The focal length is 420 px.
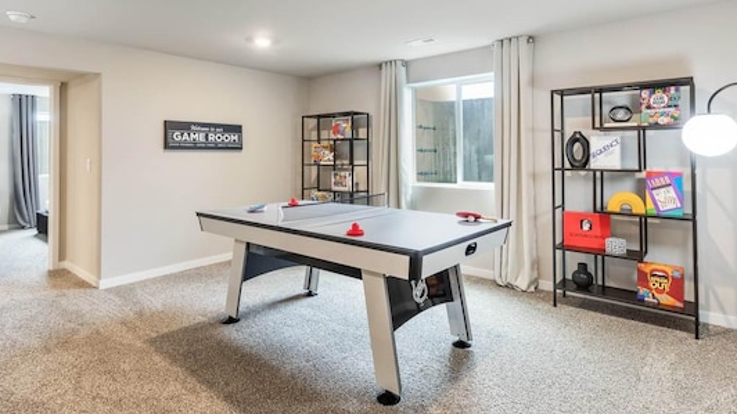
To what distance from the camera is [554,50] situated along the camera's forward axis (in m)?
3.68

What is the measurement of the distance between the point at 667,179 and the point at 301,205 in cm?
273

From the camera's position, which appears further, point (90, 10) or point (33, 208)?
point (33, 208)

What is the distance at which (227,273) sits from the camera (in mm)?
4494

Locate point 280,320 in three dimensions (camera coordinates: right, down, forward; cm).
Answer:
(-66, 85, 322)

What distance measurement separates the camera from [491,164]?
4.38 m

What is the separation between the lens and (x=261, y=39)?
12.5 feet

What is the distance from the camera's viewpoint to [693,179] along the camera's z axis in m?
2.84

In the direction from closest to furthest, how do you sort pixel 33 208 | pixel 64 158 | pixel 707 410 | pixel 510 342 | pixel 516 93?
pixel 707 410
pixel 510 342
pixel 516 93
pixel 64 158
pixel 33 208

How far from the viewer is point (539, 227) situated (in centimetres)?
389

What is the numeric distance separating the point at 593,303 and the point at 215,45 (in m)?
4.07

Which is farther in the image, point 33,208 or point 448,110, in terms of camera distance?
point 33,208

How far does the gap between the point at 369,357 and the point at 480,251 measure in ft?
3.11

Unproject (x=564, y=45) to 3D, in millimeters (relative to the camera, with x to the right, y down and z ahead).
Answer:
(1686, -1398, 3621)

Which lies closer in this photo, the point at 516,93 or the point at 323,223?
the point at 323,223

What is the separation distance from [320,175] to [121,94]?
2495 mm

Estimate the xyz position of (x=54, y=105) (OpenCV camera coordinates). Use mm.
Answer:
(-3351, -1083, 4477)

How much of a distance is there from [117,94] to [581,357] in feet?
14.4

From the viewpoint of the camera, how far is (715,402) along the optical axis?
2.15m

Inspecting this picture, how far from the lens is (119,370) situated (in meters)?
2.48

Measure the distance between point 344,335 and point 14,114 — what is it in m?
7.13

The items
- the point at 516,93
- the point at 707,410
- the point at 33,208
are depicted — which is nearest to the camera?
the point at 707,410

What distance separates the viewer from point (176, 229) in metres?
4.57
